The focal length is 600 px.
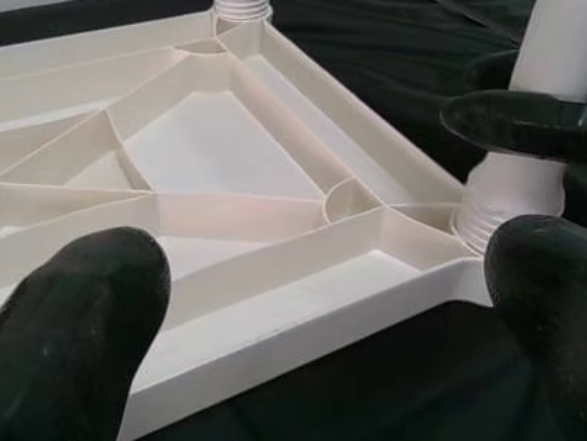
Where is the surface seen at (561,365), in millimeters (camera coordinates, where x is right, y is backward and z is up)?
(36, -81, -20)

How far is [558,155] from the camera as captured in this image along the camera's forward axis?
8.86 inches

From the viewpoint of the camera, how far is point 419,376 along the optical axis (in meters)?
0.224

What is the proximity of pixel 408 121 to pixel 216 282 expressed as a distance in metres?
0.184

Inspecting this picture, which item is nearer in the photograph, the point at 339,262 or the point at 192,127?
the point at 339,262

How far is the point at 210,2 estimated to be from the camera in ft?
1.582

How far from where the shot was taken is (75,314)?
70 millimetres

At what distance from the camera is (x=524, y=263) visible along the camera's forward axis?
9.0 centimetres

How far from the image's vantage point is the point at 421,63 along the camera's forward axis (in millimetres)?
422

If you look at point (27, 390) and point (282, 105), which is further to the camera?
point (282, 105)

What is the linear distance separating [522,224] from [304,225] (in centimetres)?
18.3

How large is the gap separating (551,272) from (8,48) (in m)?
0.359

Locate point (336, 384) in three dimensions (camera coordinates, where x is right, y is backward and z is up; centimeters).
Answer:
(1.6, -22.1, -6.1)

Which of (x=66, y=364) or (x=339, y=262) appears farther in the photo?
(x=339, y=262)

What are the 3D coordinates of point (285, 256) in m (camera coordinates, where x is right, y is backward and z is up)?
(-0.003, -0.249, -0.015)

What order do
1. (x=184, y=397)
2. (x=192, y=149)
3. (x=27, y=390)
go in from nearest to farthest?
(x=27, y=390)
(x=184, y=397)
(x=192, y=149)

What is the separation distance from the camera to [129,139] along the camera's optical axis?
0.328m

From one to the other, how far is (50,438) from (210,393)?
0.152 metres

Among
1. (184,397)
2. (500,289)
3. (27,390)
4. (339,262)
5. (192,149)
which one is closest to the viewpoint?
(27,390)

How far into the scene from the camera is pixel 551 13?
219 mm

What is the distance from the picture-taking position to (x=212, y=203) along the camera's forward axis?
0.895 feet

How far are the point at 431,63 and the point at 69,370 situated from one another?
1.310ft

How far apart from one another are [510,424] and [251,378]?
0.304 ft
